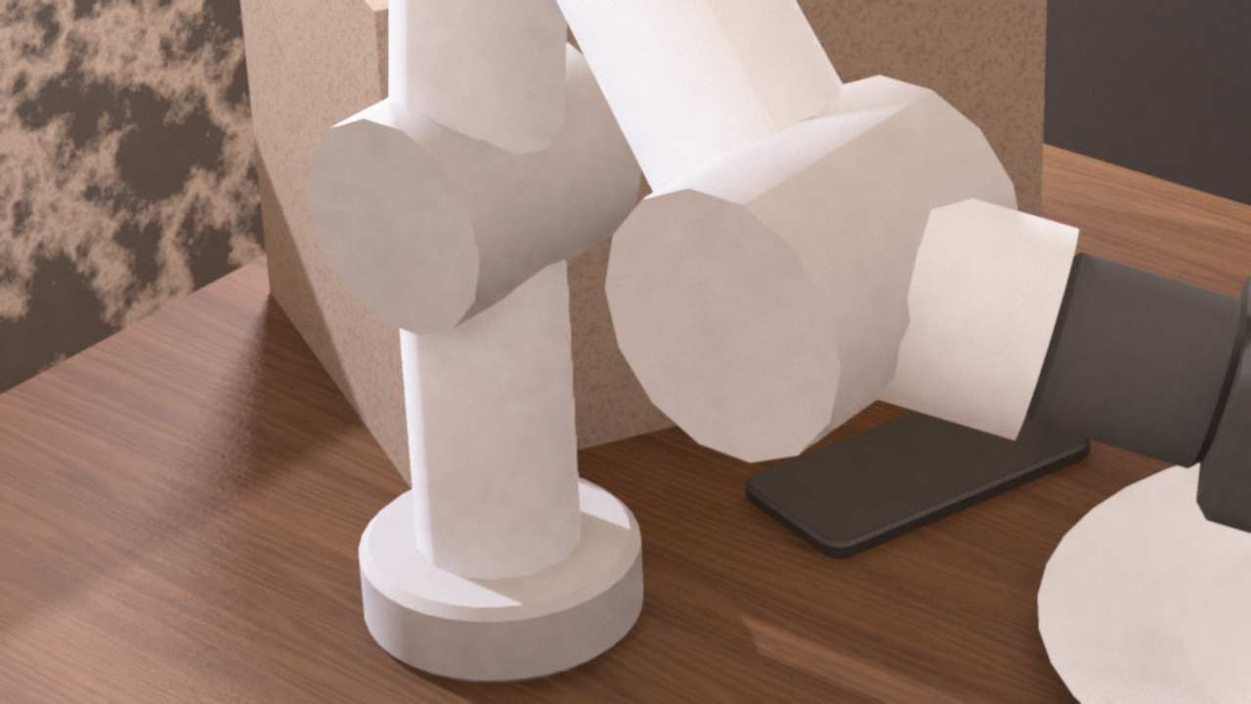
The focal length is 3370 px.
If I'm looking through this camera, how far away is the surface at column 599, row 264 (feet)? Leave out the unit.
4.6
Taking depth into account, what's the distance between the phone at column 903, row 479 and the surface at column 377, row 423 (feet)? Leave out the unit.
0.8
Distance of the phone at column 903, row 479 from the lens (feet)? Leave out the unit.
4.6
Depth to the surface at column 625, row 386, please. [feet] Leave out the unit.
4.7
